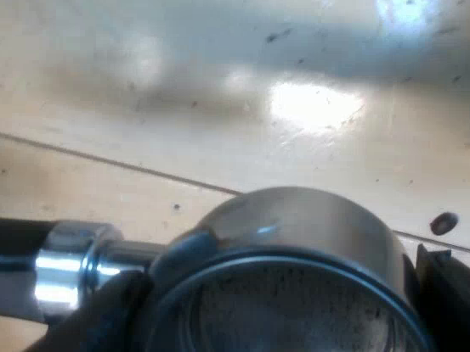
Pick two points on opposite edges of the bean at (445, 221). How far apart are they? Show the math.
Actual span ≈ 1.3 cm
Opposite edges: (431, 229), (457, 216)
Span in the image = √((457 - 431)² + (229 - 216)²) = 29 px
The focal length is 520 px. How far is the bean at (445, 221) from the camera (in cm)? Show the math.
Depth = focal length × actual span / span in the image = 520 × 1.3 / 29 = 23.3 cm
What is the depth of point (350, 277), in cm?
9.2
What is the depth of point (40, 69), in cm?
28.0
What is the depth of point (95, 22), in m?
0.258
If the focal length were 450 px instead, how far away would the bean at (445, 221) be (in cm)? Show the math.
Depth = focal length × actual span / span in the image = 450 × 1.3 / 29 = 20.2 cm
